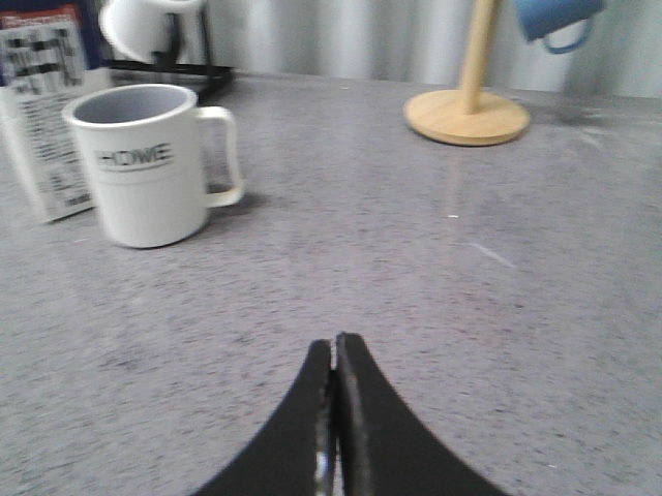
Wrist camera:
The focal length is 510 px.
From the image, the width of the cup near (x=137, y=133) is estimated at one hundred four millimetres.
The depth of the cup near (x=137, y=133) is three hundred eight millimetres.
